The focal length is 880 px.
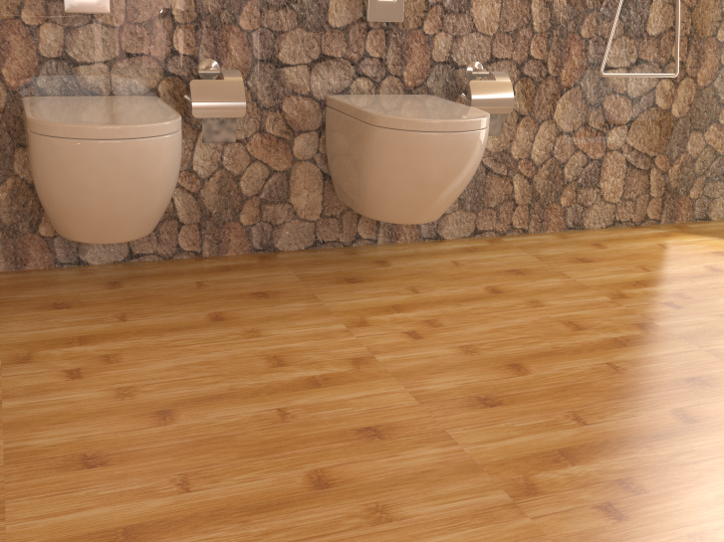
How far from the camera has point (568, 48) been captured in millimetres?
3023

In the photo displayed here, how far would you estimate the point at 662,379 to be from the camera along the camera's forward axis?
2.07m

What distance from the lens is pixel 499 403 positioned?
192 cm

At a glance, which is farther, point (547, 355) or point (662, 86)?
point (662, 86)

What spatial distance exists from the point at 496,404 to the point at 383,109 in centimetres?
97

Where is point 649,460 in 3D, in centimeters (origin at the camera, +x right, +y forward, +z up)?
(56, 171, -37)

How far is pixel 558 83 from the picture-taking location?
305 cm

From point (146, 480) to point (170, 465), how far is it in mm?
62

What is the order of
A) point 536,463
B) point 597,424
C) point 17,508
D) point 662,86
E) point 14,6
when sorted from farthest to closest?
1. point 662,86
2. point 14,6
3. point 597,424
4. point 536,463
5. point 17,508

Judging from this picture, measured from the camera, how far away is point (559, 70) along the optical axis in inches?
120

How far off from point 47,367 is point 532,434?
1082 mm

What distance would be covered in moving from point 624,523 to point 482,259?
149 cm

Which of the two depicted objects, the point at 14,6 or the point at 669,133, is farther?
the point at 669,133

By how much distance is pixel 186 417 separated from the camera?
5.90 feet

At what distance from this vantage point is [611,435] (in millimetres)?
1803

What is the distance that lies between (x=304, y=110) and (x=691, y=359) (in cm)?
135

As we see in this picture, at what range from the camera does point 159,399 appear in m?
1.87

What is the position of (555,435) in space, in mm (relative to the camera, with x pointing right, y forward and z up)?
(394, 1793, -335)

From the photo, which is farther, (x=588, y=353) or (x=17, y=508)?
(x=588, y=353)

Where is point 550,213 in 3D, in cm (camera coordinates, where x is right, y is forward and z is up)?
(68, 321, 21)

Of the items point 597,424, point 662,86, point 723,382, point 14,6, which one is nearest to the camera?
point 597,424

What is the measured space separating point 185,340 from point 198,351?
0.08 m

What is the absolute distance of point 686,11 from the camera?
10.3 feet
